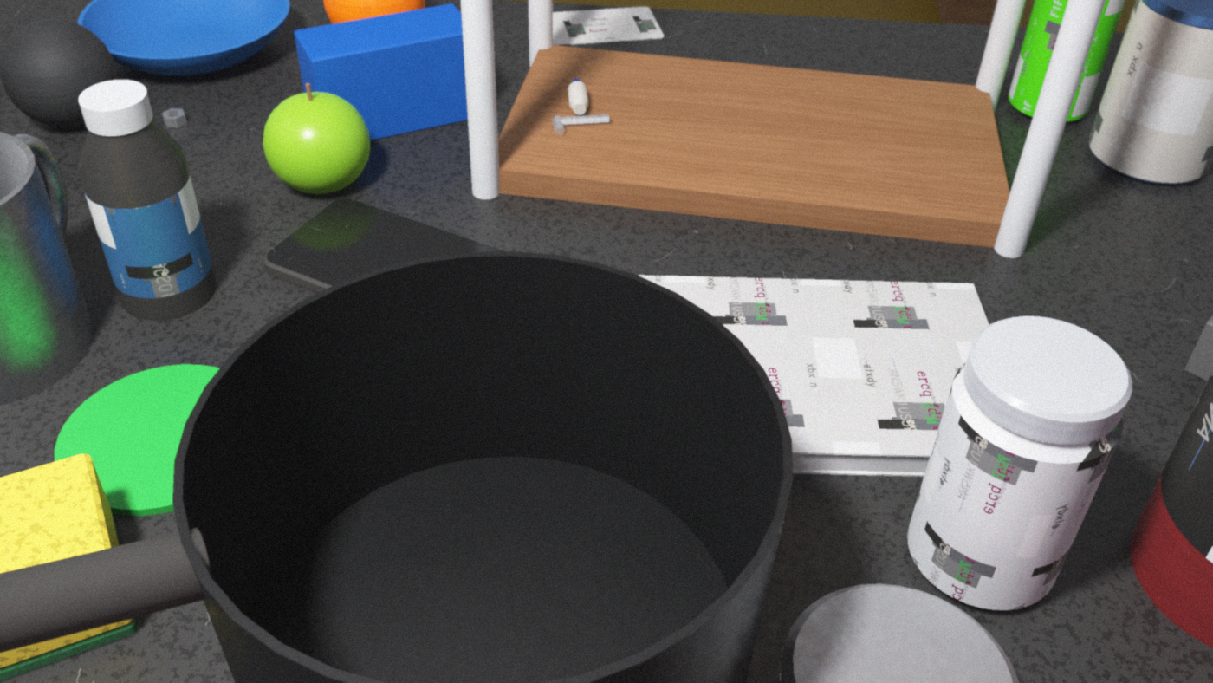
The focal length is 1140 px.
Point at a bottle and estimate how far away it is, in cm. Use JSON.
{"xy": [143, 204], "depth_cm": 54.8}
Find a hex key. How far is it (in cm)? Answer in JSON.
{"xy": [578, 121], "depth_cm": 71.8}
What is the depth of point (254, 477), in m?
0.43
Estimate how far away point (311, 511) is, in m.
0.47
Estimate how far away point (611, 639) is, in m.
0.45
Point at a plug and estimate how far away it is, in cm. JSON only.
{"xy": [578, 97], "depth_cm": 72.5}
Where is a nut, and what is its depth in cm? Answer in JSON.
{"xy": [174, 118], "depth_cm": 73.5}
